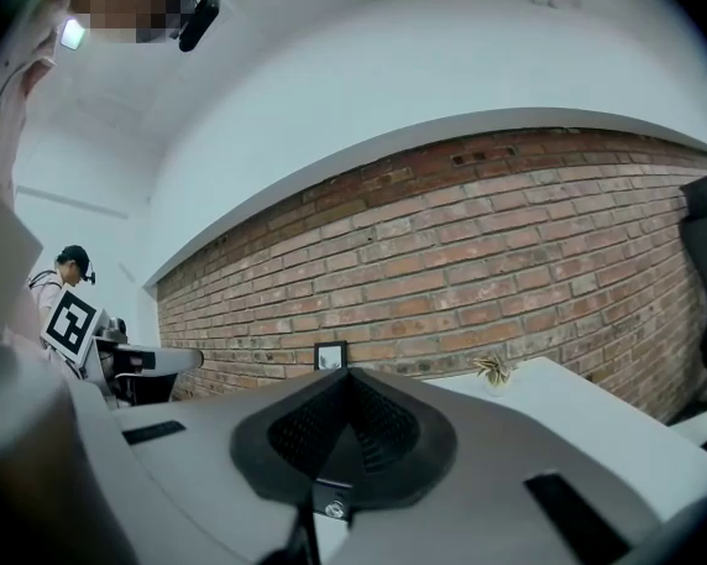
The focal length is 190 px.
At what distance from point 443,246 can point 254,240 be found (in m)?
0.736

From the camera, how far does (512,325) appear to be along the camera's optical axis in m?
0.399

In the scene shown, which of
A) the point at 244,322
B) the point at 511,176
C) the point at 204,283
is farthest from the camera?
the point at 204,283

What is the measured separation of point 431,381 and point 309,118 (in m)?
0.925

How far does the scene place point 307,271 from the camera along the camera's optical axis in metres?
0.633

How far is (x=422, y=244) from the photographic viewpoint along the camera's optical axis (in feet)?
1.654

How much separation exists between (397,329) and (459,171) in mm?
512

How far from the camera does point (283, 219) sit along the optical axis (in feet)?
2.273

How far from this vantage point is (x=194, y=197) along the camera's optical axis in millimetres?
765

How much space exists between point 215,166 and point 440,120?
98.9 cm

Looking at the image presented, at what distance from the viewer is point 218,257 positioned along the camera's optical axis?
846 millimetres

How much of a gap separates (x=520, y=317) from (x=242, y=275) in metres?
1.008

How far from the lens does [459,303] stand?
0.457 metres

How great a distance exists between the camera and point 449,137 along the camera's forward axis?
17.29 inches

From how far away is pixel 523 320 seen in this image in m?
0.388

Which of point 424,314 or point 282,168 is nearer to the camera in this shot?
point 424,314

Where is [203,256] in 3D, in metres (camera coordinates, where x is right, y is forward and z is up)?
(-0.871, 0.910, 0.148)

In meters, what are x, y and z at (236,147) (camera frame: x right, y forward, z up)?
(-0.536, 0.660, 0.615)

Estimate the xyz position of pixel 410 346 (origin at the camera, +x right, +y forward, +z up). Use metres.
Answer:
(0.159, 0.492, -0.179)

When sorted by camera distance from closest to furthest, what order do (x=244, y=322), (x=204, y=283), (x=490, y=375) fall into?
1. (x=490, y=375)
2. (x=244, y=322)
3. (x=204, y=283)

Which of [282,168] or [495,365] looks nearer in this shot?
[495,365]

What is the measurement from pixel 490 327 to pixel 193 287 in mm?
1429

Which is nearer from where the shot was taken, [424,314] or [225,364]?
[424,314]
